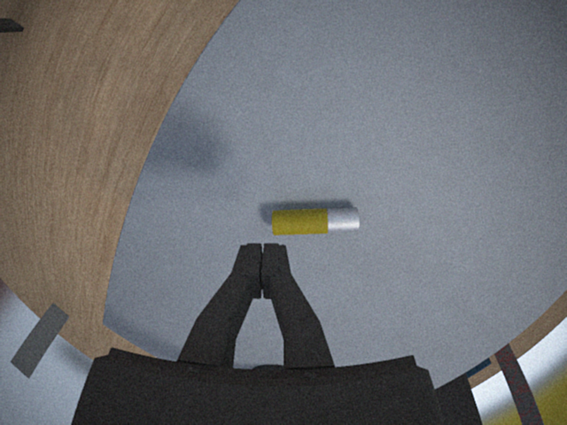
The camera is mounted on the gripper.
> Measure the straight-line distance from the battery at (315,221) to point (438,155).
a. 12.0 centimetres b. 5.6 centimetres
a. 12.0 centimetres
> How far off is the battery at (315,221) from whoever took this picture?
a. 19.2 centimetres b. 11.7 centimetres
a. 19.2 centimetres
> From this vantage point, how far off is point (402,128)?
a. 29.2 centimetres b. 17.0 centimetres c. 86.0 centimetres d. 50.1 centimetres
b. 17.0 centimetres
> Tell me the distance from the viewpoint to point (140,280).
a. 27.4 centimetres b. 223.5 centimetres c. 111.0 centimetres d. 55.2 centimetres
a. 27.4 centimetres
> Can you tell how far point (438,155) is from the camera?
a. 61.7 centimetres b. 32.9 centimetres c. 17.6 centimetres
c. 17.6 centimetres
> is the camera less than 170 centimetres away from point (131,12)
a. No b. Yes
b. Yes
